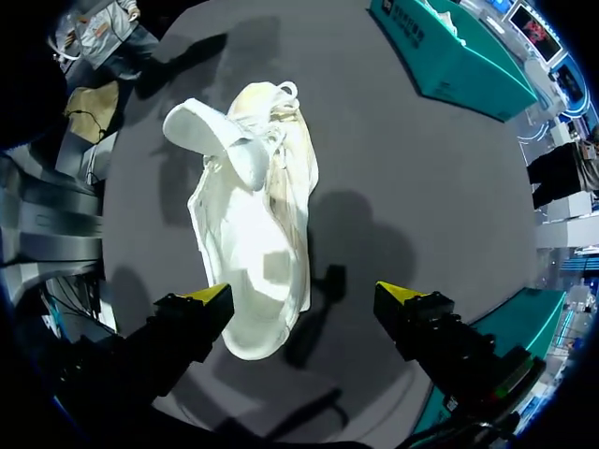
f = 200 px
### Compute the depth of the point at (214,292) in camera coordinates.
3.4 inches, roughly.

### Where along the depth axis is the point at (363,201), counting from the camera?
9.3 inches or so.

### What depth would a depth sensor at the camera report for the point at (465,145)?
I'd say 9.7 inches.

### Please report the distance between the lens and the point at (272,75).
Looks like 10.3 inches.

